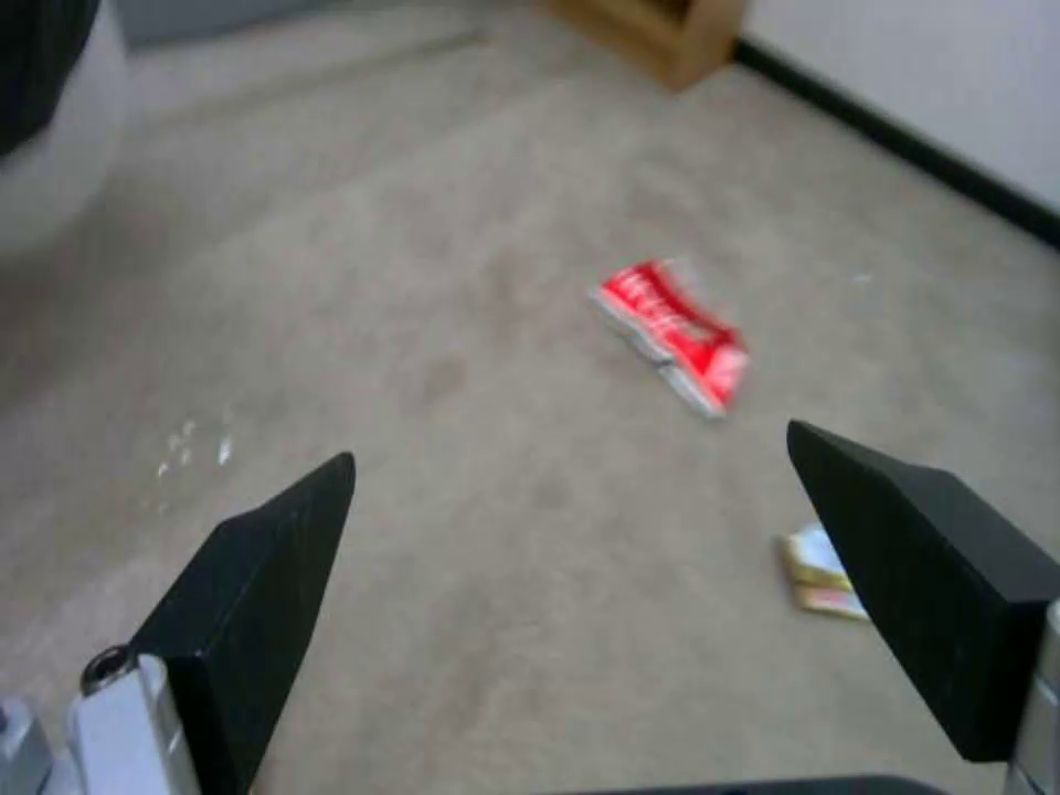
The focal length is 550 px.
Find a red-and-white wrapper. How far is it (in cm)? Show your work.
Position in the image: (674, 330)
Opposite edges: (650, 360), (703, 307)
Size in the image = √((703 − 650)² + (360 − 307)²) = 75 px
Actual size ≈ 7.3 cm
Distance from the camera = focal length × actual size / size in the image = 550 × 7.3 / 75 = 53.5 cm
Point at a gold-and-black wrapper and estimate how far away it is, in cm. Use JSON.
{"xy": [823, 569], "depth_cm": 45.3}
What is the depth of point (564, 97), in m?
0.90
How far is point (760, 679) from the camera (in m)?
0.39
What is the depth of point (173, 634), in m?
0.07
